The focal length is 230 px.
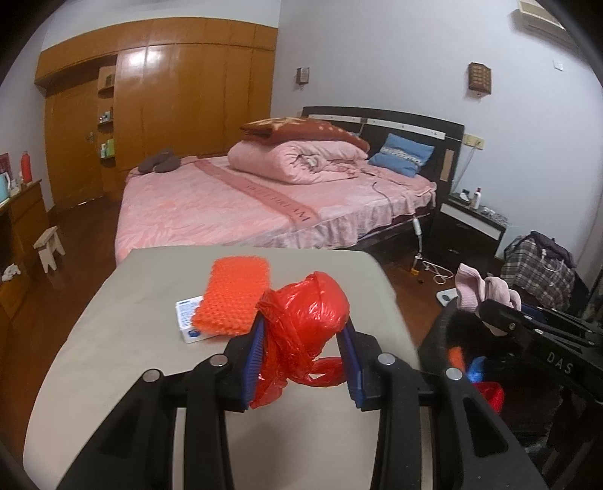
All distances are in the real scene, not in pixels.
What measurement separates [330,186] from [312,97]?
193.8 centimetres

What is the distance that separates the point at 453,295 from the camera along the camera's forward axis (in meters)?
1.143

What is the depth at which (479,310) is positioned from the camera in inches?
5.64

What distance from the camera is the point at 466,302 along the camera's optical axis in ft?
0.495

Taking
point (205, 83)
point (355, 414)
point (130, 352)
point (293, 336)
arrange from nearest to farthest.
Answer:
point (293, 336)
point (355, 414)
point (130, 352)
point (205, 83)

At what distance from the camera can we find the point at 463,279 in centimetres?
15.5

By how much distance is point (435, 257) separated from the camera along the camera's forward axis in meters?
1.438

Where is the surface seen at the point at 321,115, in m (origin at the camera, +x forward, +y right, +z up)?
(2.260, 0.231, 1.607)

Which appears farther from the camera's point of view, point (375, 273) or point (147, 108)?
point (147, 108)

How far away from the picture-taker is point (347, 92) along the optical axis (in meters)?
1.938

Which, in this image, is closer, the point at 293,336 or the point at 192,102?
the point at 293,336

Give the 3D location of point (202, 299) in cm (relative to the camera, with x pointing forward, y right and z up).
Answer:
(28.4, -13.2, -5.6)

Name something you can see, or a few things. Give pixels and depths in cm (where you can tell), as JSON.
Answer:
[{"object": "beige table", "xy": [150, 328], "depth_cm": 28.0}, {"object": "sock", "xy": [470, 286], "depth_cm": 15.2}, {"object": "bin", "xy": [437, 346], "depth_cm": 26.1}, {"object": "knotted red plastic bag", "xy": [307, 307], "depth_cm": 9.8}, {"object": "small white box", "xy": [188, 314]}, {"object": "pink bed", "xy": [245, 203], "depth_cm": 87.6}]

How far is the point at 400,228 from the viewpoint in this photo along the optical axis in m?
1.257

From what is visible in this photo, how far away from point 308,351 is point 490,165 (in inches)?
74.62

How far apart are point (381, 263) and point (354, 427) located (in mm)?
1230

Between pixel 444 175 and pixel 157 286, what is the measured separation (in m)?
1.884

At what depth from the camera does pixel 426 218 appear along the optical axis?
4.721ft
